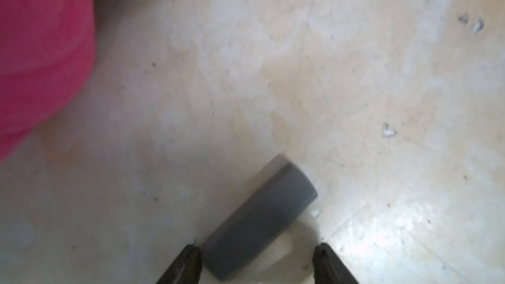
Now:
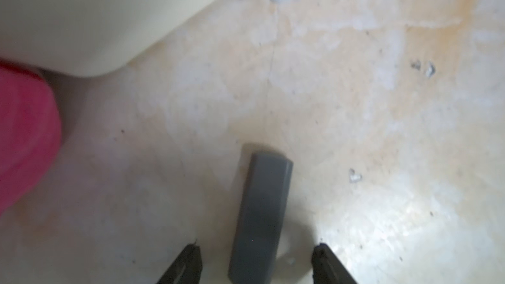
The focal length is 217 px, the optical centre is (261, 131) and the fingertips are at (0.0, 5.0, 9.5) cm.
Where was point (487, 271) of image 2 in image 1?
out of view
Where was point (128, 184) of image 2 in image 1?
[155, 120]
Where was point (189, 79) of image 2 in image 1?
[226, 15]
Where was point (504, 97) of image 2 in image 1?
out of view
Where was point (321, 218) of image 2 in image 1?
[350, 171]
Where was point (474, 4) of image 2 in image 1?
out of view
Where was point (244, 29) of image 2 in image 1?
out of view
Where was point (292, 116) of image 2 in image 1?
[329, 62]
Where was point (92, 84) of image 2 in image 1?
[127, 14]
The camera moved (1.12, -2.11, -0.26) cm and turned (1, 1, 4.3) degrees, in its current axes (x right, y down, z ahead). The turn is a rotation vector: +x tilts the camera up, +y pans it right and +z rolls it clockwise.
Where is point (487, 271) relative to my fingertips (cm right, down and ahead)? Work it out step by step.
Same point in image 1: out of view, so can't triangulate
Estimated depth ~ 9.9 cm
Right of the camera ~ 10.4 cm
Down from the camera ~ 6.0 cm
From the fingertips = (right, down, depth) - fingertips = (10.4, 6.0, 9.9) - (0.0, 5.0, 9.5) = (10.4, 1.0, 0.4) cm
Is that point where the fingertips would close? no
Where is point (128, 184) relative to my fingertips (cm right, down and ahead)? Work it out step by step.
Same point in image 1: (155, 120)
Lens distortion: small
Without the rotation = (155, 120) rotated by (-1, -1, -4.3) degrees = (150, 132)
Disparity in y = 132 - 184 = -52 px
Pixels from centre = 132 - 131 = 1 px
Depth = (focal length * move down - pixels from centre * move ahead) / disparity = (217 * (-2.11) - 1 * (-0.26)) / (-52) = (-457.87 - (-0.26)) / (-52) = -457.61 / (-52) = 8.8 cm
Right of the camera ~ -5.4 cm
Down from the camera ~ 2.0 cm
From the fingertips = (right, down, depth) - fingertips = (-5.4, 2.0, 8.8) - (0.0, 5.0, 9.5) = (-5.4, -3.0, -0.7) cm
Is that point where the fingertips would close? no
